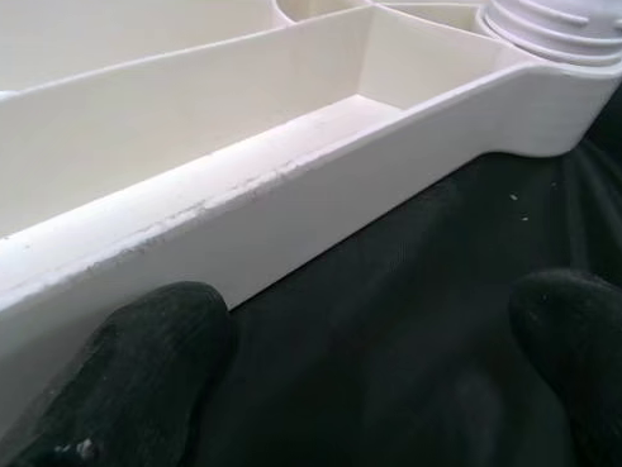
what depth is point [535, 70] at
About 0.168m from the camera.
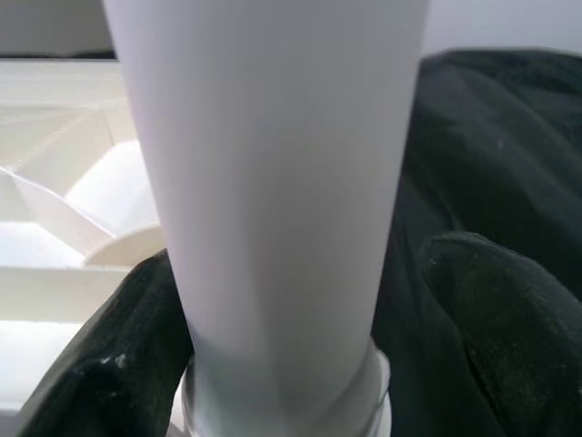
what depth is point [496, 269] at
About 0.073m from the camera.
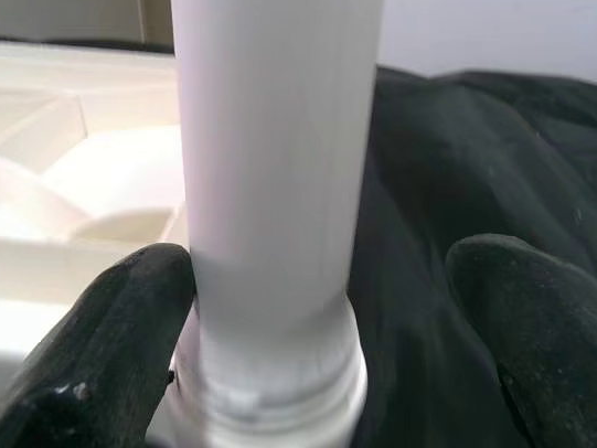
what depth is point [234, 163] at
About 0.080m from the camera.
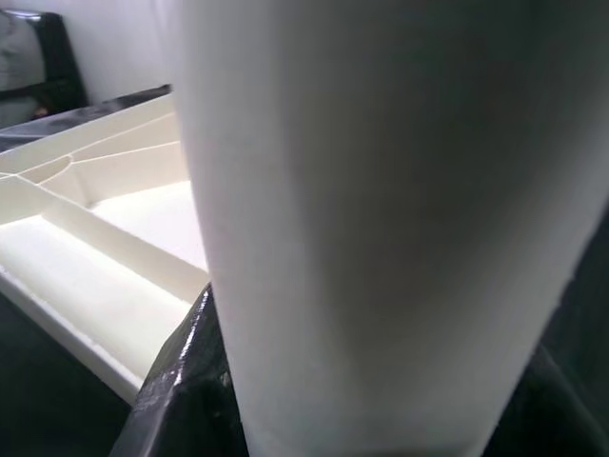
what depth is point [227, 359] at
About 0.062m from the camera.
